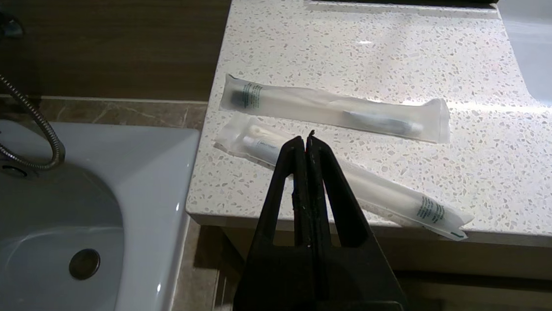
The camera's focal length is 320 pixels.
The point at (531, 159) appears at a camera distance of 27.8cm.
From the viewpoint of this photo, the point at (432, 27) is 36.6cm away.
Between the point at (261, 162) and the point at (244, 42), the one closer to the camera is the point at (261, 162).
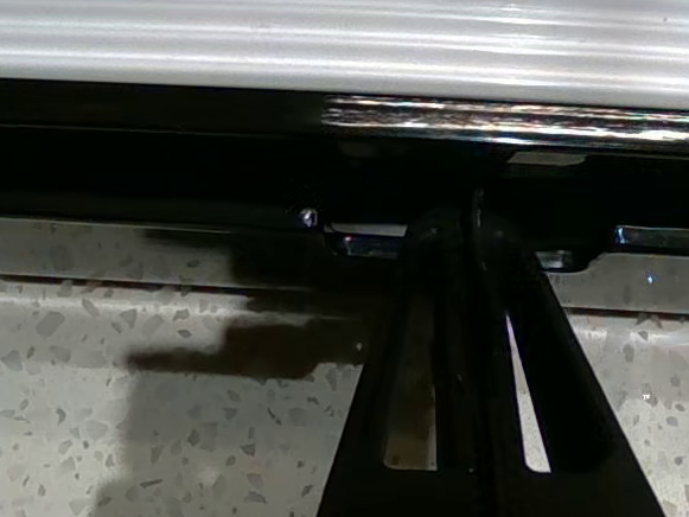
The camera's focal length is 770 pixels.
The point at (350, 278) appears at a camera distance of 14.7cm.
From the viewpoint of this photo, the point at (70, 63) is 11.8cm away.
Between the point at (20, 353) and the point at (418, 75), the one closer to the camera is the point at (418, 75).
